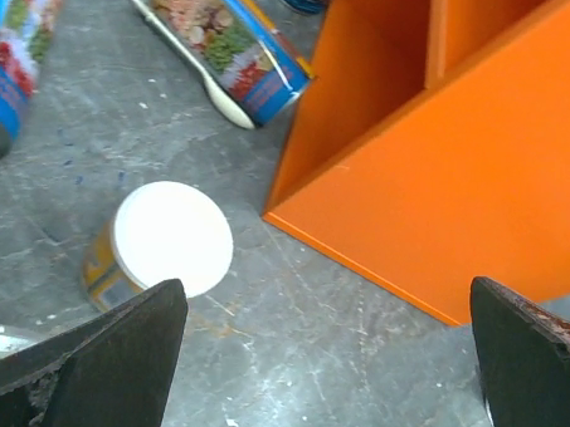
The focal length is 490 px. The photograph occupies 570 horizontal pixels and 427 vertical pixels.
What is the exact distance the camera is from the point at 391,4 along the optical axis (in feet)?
1.884

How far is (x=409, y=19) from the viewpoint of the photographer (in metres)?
0.581

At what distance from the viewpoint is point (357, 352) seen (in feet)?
1.343

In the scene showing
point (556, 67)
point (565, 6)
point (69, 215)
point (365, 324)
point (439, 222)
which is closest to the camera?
point (565, 6)

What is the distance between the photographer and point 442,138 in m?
0.294

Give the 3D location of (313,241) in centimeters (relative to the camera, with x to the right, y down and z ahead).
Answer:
(2.5, 2.4, 41.5)

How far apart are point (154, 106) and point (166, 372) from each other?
0.292m

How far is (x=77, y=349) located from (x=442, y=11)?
305mm

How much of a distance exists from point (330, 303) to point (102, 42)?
10.68 inches

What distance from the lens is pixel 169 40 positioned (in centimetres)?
40.9

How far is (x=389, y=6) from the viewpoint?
22.76 inches

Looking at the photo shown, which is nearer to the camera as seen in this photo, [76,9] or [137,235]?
[137,235]

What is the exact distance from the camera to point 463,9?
1.095 ft

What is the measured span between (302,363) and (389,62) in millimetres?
389

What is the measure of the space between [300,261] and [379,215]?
0.083 metres

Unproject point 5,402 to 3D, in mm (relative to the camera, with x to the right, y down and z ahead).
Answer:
(-39, 27, 72)

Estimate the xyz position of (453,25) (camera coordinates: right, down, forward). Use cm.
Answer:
(11.0, -12.3, 31.2)

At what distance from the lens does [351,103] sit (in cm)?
52.1

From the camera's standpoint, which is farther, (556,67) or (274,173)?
(274,173)

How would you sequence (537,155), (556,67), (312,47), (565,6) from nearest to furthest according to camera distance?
(565,6), (556,67), (537,155), (312,47)

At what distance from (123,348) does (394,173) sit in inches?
9.86

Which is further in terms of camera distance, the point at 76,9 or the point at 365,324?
the point at 365,324

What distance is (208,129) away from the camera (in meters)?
0.410
